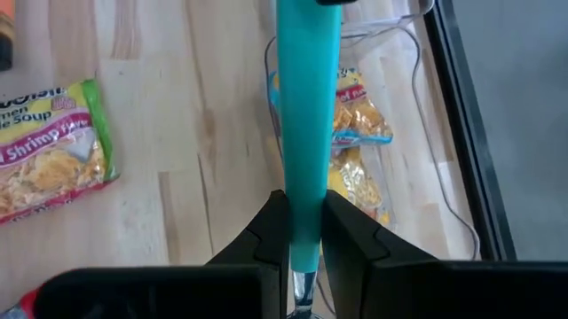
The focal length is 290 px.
* **the teal-handled utensil at 305,80 distance from viewpoint (centimetres):** 7.6
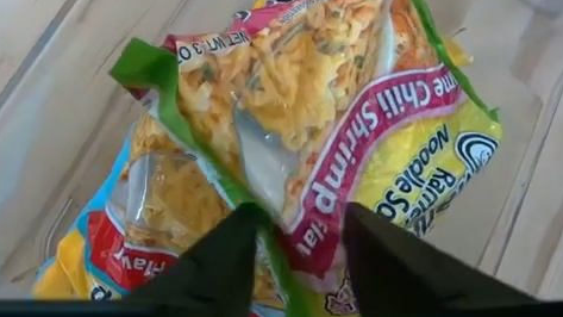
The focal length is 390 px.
* **the spot at 412,215 distance from viewpoint (centimetres):** 12.4
